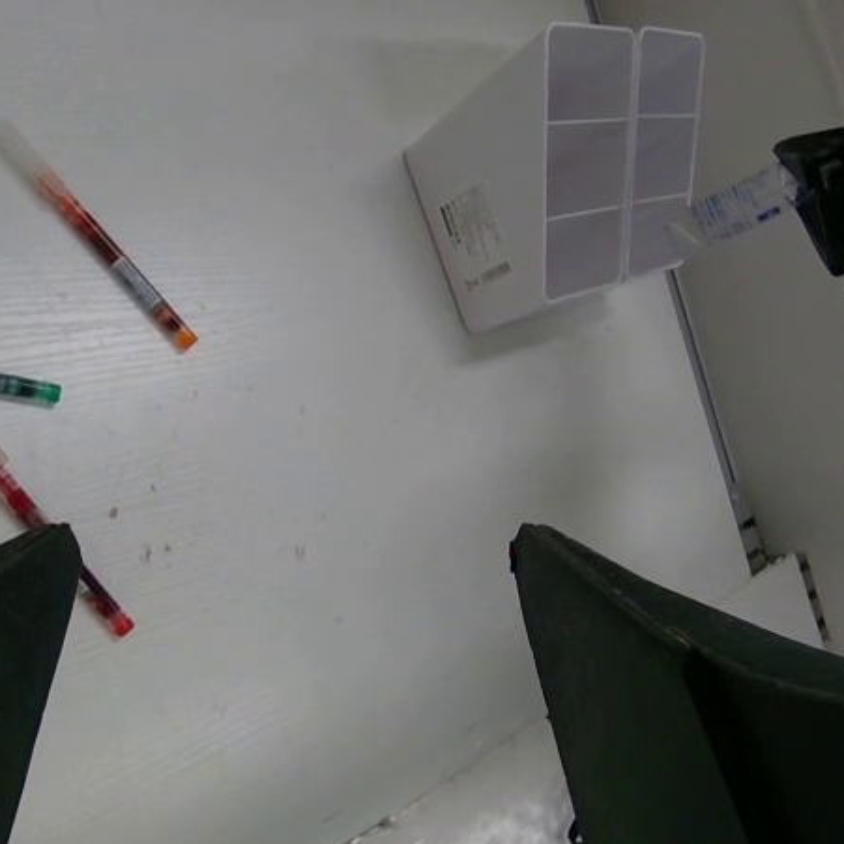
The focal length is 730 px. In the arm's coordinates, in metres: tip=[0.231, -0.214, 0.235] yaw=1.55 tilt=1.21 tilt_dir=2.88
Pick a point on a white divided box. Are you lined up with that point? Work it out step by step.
White divided box: at (524, 176)
Spot straight below the gripper: (43, 601)
Error right in the picture ≈ 0.239 m
Error up in the picture ≈ 0.257 m
Picture right, in the arm's axes = (cos(yaw), sin(yaw)) = (cos(1.55), sin(1.55)) = (0.021, 1.000)
Picture up, in the arm's axes = (-sin(yaw), cos(yaw)) = (-1.000, 0.021)
Move = error right × picture right + error up × picture up = 0.239 × (0.021, 1.000) + 0.257 × (-1.000, 0.021) = (-0.252, 0.244) m
Target = tip + move = (0.231, -0.214) + (-0.252, 0.244) = (-0.021, 0.030) m
Distance to move = √((-0.252)² + 0.244²) = 0.351 m
Lined up (within 0.02 m)? 0.351 ≥ 0.02, so no
